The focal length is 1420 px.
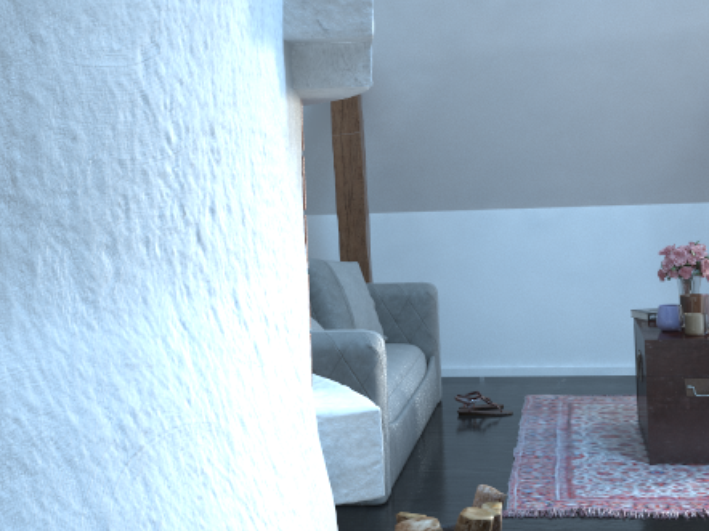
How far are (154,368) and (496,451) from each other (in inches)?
155

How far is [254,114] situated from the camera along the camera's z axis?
2697 millimetres

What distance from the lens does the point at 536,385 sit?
25.7ft

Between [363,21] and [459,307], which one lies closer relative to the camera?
[363,21]

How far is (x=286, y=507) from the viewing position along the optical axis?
2.52 m

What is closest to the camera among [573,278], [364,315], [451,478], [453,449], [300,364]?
[300,364]

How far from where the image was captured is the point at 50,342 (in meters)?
2.15

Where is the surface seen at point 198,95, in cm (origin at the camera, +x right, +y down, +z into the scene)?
(-28, -30, 248)

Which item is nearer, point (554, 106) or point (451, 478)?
point (451, 478)

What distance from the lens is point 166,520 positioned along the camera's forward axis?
216 cm

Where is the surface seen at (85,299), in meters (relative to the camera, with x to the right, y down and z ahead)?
(-0.42, 0.05, 2.23)

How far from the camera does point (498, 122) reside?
7.73m

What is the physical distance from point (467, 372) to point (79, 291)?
6.15 m

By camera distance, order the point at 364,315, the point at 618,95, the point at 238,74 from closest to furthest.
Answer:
the point at 238,74, the point at 364,315, the point at 618,95

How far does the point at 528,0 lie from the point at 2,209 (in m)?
5.37

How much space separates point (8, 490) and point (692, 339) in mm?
4098

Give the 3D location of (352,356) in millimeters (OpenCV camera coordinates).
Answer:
(-11, 322, 5099)

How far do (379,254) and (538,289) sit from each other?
36.4 inches

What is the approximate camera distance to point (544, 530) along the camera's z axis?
187 inches

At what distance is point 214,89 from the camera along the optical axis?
2.53 meters

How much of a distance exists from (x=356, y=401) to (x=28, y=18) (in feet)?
4.80

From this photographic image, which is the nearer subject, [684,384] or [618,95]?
[684,384]

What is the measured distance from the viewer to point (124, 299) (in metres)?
2.30
